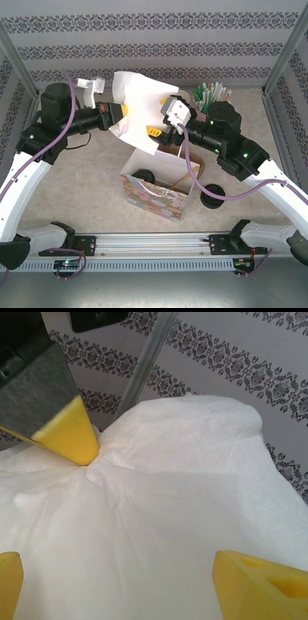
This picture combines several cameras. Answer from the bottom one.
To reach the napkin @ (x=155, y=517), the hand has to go right.
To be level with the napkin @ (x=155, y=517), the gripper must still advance 0.054 meters.
